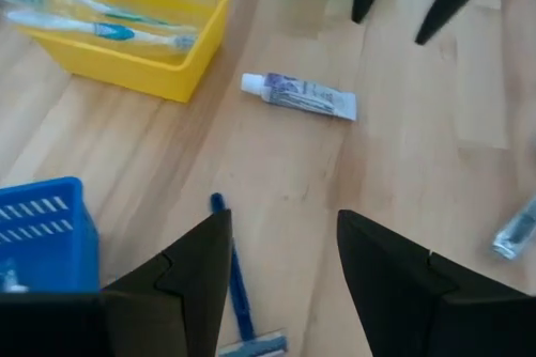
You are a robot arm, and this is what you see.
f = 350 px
Imagine wiping the image blank with a sideways stroke beginning at the right border. Does the blue tray at (2, 234) vanish ahead of the centre point?
A: no B: yes
A

Suppose a camera move to centre the blue tray at (2, 234) is too large. Which side of centre will the blue tray at (2, 234) end up on, right or left?
A: left B: right
B

